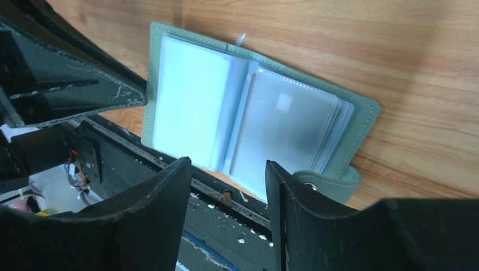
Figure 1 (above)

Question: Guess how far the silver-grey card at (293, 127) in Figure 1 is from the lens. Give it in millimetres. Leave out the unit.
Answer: 149

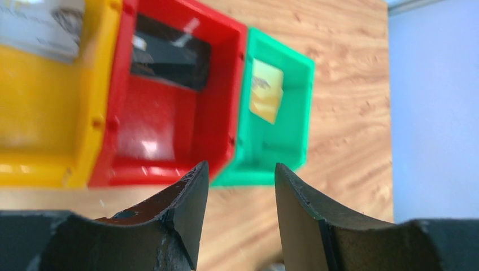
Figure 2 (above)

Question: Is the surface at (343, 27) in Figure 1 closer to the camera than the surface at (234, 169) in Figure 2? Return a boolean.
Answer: True

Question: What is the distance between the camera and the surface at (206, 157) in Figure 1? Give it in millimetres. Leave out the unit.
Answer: 191

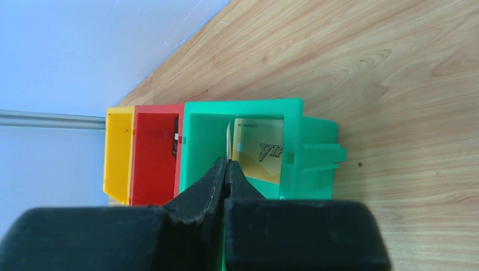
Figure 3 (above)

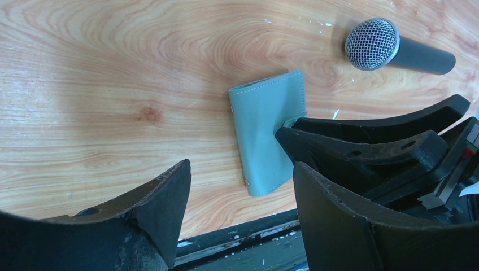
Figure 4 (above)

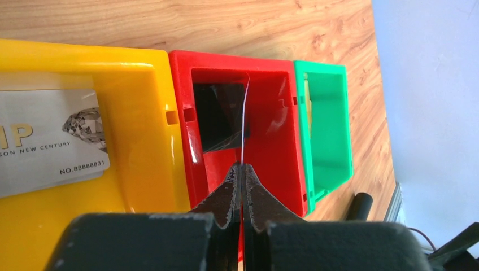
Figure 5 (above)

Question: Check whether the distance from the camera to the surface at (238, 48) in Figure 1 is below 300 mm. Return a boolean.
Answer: True

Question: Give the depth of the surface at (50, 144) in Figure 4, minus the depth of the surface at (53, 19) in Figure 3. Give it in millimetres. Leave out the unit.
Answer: -146

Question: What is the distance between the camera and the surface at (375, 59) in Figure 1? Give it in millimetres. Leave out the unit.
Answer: 123

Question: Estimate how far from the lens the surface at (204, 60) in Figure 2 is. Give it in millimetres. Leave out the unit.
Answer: 279

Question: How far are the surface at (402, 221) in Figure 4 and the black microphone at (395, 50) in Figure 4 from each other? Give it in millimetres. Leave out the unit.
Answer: 226

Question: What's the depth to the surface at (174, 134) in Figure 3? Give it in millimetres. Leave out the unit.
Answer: 333

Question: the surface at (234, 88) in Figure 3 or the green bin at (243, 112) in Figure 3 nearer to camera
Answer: green bin at (243, 112) in Figure 3

